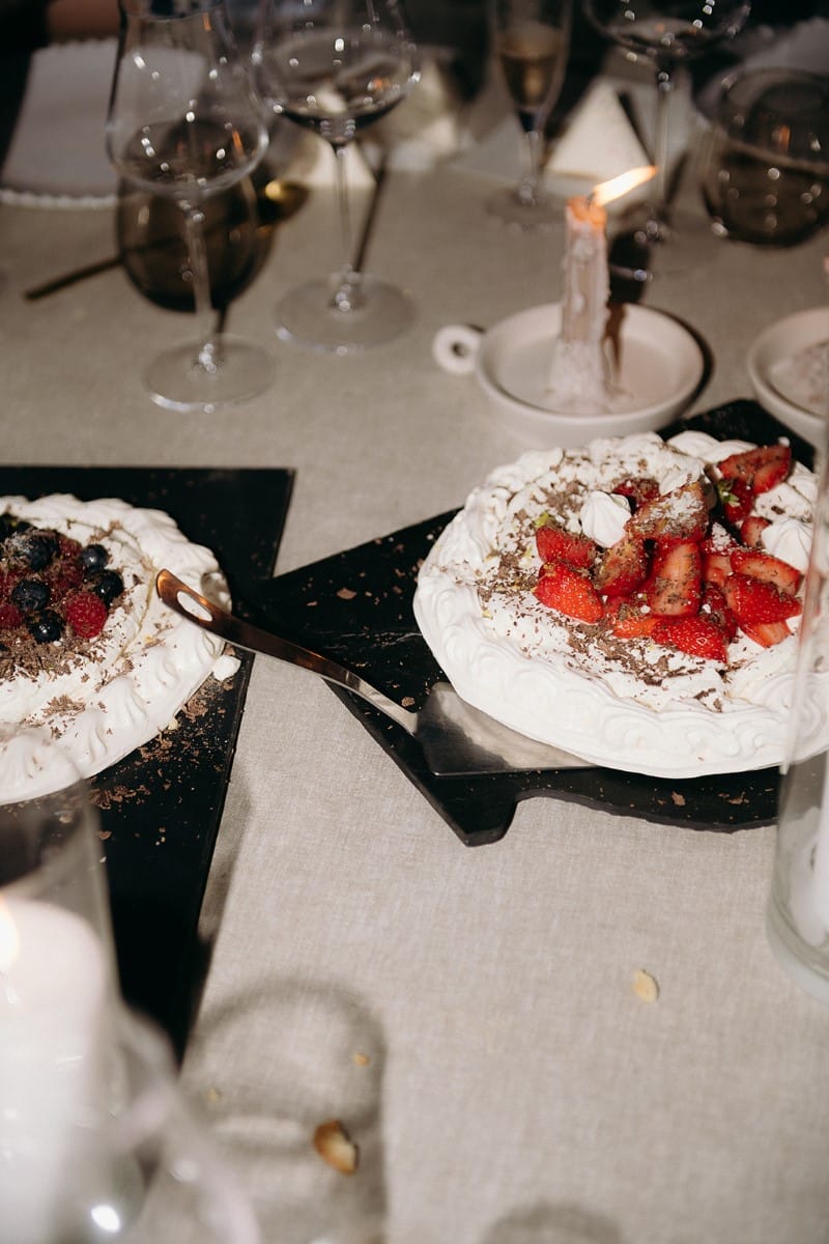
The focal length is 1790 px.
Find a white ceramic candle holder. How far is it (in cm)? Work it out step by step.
Position in the image: (527, 360)
Edges: (435, 360), (702, 377)
Span in pixels = √((702 - 435)² + (377 - 360)²) = 268 px
Physical span ≈ 16.4 cm
Distance = focal length · physical span / span in pixels = 1790 · 16.4 / 268 = 109.5 cm
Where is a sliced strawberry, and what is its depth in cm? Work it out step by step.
Position in the image: (759, 601)
Edges: (722, 590), (799, 612)
Span in pixels = √((799 - 722)² + (612 - 590)²) = 80 px
Physical span ≈ 3.9 cm
Distance = focal length · physical span / span in pixels = 1790 · 3.9 / 80 = 87.3 cm
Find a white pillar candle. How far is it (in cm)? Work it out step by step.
Position in the image: (585, 303)
Edges: (573, 412), (603, 182)
Span in pixels = √((603 - 573)² + (412 - 182)²) = 232 px
Physical span ≈ 13.6 cm
Distance = focal length · physical span / span in pixels = 1790 · 13.6 / 232 = 104.9 cm
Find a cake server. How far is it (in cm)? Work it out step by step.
Position in the image: (431, 723)
Edges: (155, 585), (584, 767)
Span in pixels = √((584 - 155)² + (767 - 585)²) = 466 px
Physical span ≈ 22.7 cm
Distance = focal length · physical span / span in pixels = 1790 · 22.7 / 466 = 87.2 cm
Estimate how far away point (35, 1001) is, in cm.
70.1
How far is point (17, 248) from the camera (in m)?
1.296
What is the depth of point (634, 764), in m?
0.842
